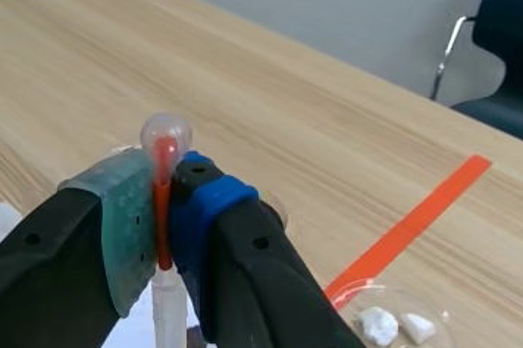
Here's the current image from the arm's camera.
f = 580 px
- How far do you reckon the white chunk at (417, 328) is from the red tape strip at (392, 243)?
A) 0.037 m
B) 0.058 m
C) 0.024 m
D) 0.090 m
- D) 0.090 m
